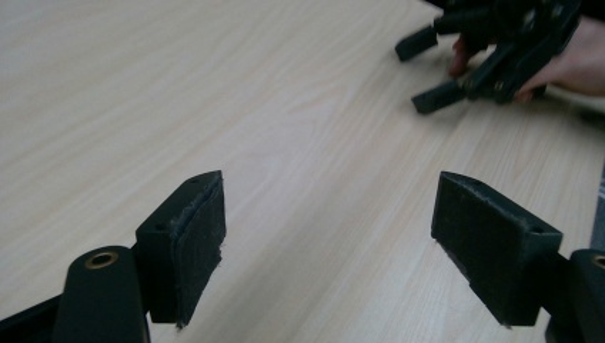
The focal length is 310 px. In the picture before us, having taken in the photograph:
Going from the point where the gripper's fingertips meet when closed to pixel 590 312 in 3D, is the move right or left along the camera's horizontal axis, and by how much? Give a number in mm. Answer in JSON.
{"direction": "right", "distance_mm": 41}

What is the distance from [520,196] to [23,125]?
397 millimetres

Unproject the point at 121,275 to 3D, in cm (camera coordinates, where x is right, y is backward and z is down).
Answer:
(-3.5, -6.0, 2.0)

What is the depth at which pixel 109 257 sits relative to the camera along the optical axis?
6.6cm

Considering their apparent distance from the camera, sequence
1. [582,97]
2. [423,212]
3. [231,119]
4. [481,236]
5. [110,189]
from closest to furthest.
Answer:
[481,236]
[110,189]
[423,212]
[231,119]
[582,97]

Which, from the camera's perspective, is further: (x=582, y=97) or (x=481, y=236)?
(x=582, y=97)

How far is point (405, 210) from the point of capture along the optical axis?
234 millimetres

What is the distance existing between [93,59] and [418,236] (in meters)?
0.315

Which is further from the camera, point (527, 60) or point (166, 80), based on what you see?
point (166, 80)

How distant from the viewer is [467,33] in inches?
11.32

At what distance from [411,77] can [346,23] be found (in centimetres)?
10.5

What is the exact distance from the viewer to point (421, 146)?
0.271m

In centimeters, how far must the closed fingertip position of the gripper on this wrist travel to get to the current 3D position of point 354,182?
13.3

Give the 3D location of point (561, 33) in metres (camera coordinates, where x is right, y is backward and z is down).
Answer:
(0.195, -0.229, -0.103)

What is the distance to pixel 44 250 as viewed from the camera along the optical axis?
0.612 feet

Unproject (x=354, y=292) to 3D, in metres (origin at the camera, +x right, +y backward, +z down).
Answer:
(0.034, -0.197, 0.078)

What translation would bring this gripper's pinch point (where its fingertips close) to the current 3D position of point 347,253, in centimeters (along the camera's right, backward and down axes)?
(2.1, -9.8, 5.0)

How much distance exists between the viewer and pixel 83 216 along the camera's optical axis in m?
0.200

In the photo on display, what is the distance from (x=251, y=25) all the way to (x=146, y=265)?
322mm

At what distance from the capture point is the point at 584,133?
0.308 meters

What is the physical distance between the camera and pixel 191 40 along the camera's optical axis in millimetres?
307

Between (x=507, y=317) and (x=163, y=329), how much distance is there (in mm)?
170

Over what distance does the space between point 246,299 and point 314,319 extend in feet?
0.141

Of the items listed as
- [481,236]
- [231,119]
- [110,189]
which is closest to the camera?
[481,236]

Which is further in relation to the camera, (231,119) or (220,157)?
(231,119)

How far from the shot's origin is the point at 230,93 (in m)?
0.275

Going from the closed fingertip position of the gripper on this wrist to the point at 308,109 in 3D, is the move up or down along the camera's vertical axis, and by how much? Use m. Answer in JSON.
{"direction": "up", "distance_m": 0.062}
